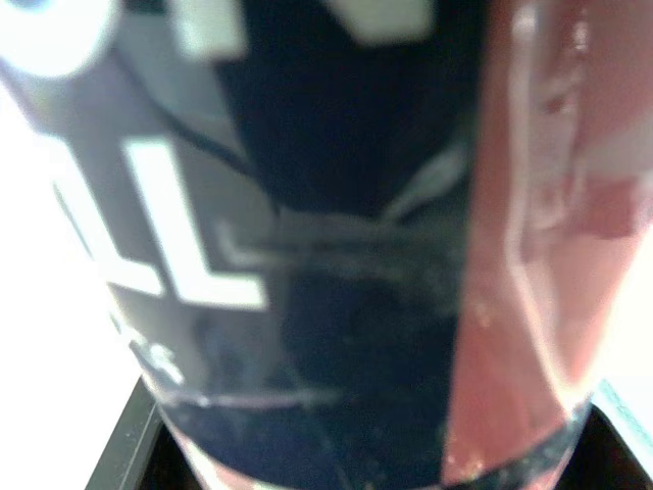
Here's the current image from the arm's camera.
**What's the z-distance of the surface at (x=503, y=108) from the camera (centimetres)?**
4.6

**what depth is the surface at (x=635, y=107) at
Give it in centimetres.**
4.9

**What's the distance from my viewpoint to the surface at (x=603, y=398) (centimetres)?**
6.5

